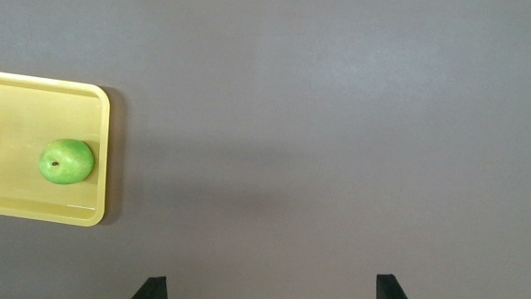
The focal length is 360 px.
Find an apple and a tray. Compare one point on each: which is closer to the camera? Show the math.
Apple: at (67, 160), depth: about 59.9 cm
Tray: at (55, 211), depth: about 66.9 cm
Depths: 59.9 < 66.9
Closer: apple
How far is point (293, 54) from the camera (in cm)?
62.1
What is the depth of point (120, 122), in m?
0.654
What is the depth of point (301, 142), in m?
0.644
